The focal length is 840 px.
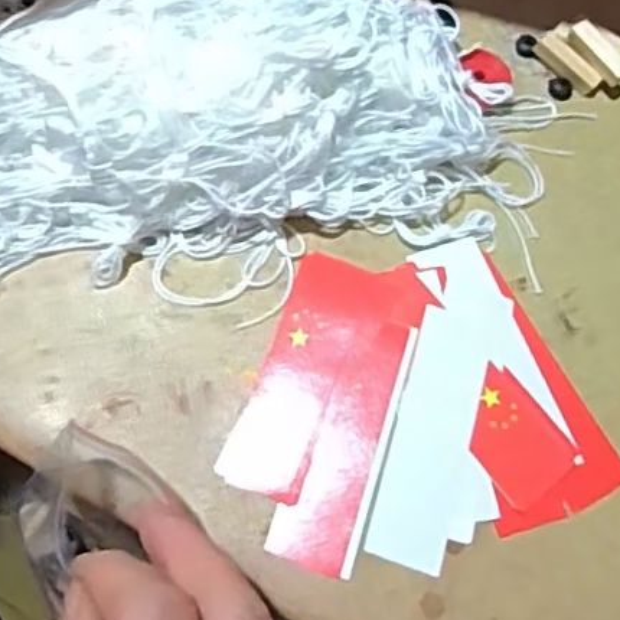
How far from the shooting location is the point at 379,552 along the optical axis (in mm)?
302

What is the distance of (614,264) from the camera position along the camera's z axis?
34.0 cm

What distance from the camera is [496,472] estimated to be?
1.021ft

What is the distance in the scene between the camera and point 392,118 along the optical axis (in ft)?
1.06

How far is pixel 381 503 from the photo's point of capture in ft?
1.00

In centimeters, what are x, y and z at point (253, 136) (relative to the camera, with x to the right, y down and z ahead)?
(-2.1, -6.4, 29.9)

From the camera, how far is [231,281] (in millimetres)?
325

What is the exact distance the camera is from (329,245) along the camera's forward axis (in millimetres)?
332

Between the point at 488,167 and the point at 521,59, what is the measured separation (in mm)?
57

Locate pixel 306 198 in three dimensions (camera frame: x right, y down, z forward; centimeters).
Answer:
(-0.1, -4.3, 31.8)

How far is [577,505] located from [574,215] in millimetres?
111

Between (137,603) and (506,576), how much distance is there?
137 millimetres

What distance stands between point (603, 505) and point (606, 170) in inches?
5.19

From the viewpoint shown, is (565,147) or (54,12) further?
(565,147)

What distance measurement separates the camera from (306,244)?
332mm

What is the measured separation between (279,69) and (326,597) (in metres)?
0.18

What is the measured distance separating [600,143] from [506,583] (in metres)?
0.18

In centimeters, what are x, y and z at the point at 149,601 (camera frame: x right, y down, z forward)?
(-4.1, 7.3, 22.3)

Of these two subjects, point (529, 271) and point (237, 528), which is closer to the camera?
point (237, 528)

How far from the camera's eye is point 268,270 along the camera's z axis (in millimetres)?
327
